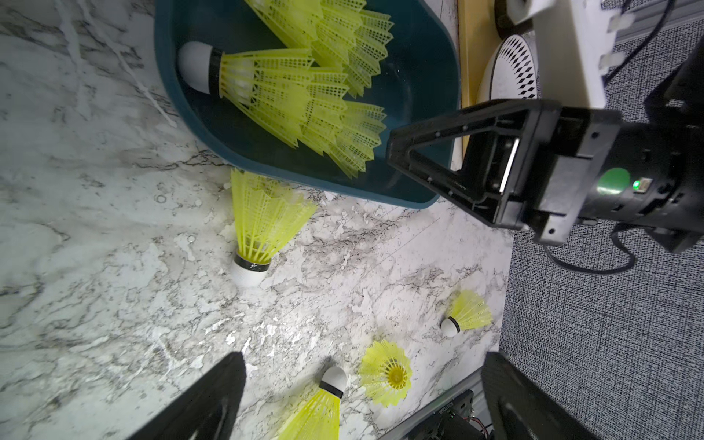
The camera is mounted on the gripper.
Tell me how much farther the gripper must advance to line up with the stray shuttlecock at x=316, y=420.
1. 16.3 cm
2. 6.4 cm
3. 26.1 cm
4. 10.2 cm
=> 2
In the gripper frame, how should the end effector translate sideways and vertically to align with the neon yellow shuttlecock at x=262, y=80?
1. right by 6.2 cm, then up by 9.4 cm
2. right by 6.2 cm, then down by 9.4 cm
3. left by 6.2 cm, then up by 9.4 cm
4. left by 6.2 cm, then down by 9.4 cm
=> 3
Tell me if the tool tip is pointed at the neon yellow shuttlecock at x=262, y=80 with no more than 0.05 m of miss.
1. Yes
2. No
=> 2
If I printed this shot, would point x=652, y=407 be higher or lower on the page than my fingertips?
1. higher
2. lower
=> 2
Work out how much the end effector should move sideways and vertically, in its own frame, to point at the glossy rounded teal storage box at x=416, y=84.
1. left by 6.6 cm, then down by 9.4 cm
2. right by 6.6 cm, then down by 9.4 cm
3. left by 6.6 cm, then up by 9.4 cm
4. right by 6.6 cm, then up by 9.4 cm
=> 4
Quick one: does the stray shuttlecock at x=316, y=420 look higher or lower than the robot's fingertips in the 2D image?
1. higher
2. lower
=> 2
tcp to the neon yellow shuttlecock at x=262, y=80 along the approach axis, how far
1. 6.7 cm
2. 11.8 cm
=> 2
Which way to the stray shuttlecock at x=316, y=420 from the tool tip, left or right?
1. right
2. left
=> 2
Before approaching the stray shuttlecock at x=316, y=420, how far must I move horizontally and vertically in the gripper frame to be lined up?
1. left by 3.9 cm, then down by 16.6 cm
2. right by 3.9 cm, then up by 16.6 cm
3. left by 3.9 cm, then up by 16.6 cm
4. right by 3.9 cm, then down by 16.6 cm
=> 1
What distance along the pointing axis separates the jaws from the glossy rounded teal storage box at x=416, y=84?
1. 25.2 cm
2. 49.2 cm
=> 1
